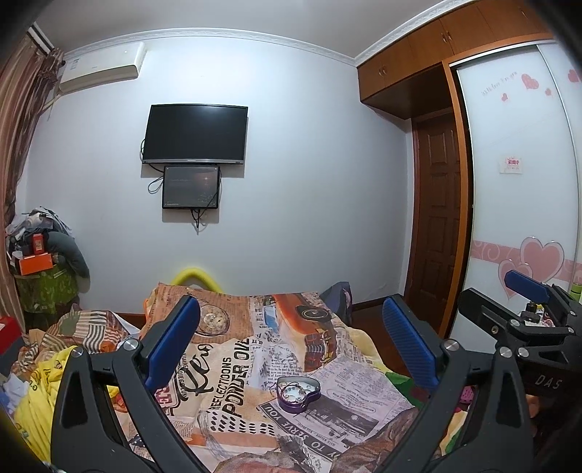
Looking at the newspaper-print bedspread at pixel column 232, row 364 and the door at pixel column 436, row 226, what sits nearer the lens is the newspaper-print bedspread.
Seen from the camera, pixel column 284, row 230 lies at a depth of 1.7 metres.
The purple heart-shaped tin at pixel column 298, row 393 appears at a camera distance of 0.4 metres.
The TV at pixel column 195, row 134 lies at roughly 1.3 metres from the camera.
Pixel column 320, row 96 is at a depth of 1.7 metres.
